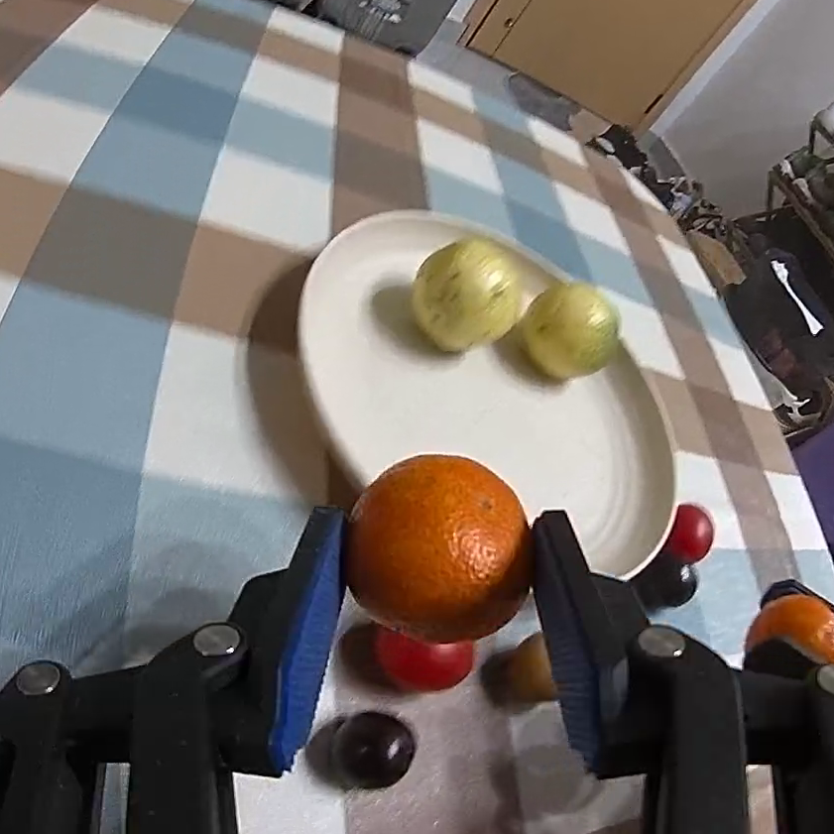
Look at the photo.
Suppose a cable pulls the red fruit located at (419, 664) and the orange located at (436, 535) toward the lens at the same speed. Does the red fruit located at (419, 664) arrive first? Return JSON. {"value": "no"}
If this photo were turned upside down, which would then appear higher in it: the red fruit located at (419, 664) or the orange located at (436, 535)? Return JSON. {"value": "the red fruit"}
